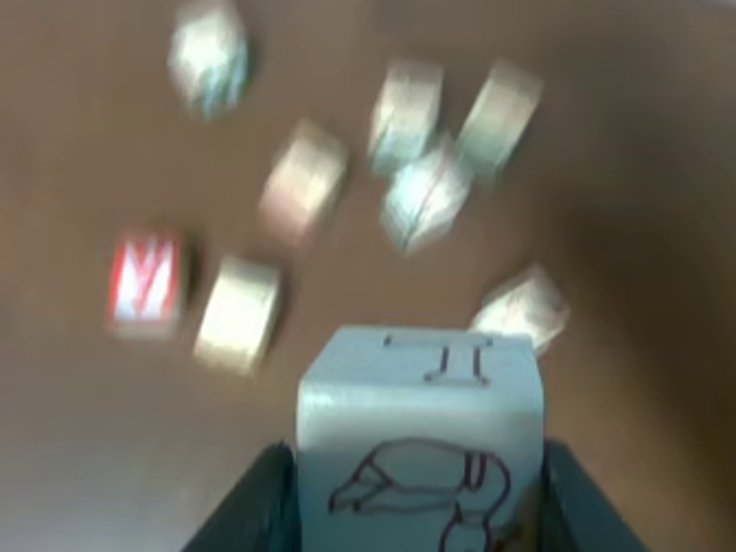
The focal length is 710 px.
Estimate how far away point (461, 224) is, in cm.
39.4
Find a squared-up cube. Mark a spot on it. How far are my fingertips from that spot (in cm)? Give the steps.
Where the fingertips would meet: pixel (403, 507), depth ≈ 9.5 cm
Squared-up cube: pixel (419, 421), depth ≈ 8.6 cm
Ahead = object depth - fingertip depth = 8.6 - 9.5 = -0.9 cm
Right of the fingertips ≈ 0.2 cm
Down from the fingertips ≈ -1.4 cm
Distance = √(ahead² + right² + down²) = √((-0.9)² + 0.2² + (-1.4)²) = 1.7 cm
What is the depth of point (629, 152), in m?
0.417
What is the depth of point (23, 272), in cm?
36.4
